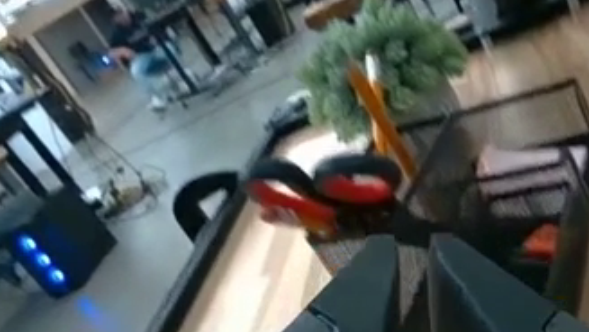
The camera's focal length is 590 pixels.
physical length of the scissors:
6.6 cm
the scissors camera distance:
25.9 cm
